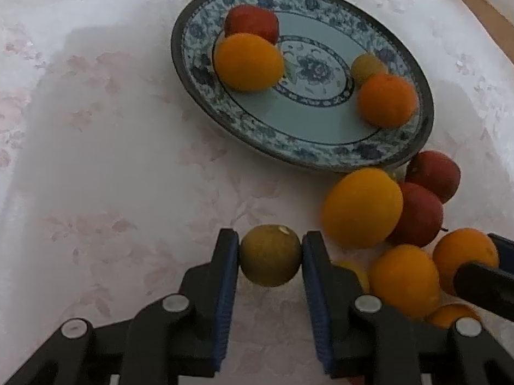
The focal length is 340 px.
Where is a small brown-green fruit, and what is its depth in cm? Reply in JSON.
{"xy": [270, 254], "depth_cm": 11.0}
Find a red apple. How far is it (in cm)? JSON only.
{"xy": [252, 22], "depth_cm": 18.7}
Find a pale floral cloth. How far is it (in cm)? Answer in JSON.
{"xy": [35, 136], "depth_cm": 14.4}
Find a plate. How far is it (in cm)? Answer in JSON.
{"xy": [193, 65], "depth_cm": 18.1}
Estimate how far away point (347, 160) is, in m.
0.172
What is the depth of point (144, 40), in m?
0.201
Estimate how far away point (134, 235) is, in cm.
13.4
